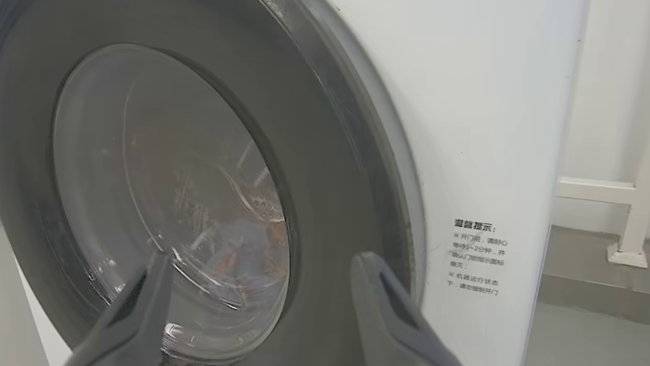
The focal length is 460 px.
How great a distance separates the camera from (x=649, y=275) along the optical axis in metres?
0.996

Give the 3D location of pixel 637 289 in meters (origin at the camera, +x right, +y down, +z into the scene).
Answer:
(0.592, 0.206, 0.961)

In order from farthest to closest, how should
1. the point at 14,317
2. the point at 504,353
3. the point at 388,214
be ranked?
the point at 14,317, the point at 504,353, the point at 388,214

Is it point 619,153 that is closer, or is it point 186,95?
point 186,95

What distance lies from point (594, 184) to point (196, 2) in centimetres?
94.2

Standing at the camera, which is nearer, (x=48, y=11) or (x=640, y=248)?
(x=48, y=11)

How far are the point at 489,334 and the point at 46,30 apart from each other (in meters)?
0.377

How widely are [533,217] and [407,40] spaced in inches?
4.39

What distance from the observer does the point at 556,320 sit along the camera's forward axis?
0.982 m

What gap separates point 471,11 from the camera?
23.2cm

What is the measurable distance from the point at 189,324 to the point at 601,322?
2.897 feet

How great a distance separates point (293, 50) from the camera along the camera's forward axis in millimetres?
235

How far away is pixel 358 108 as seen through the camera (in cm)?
23.4

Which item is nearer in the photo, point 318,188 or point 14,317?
point 318,188

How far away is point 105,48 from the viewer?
12.80 inches

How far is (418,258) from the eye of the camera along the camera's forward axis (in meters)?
0.268

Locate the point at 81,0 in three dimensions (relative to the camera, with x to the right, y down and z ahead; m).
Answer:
(-0.172, -0.130, 0.298)

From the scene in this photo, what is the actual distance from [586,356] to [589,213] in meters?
0.306

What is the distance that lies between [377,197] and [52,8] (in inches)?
10.85

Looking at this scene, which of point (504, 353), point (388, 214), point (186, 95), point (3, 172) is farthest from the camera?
point (3, 172)

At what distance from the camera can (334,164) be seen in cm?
24.7

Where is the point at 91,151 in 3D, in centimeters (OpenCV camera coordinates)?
(-22.4, -3.0, 40.6)

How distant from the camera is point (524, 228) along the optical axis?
0.255 meters
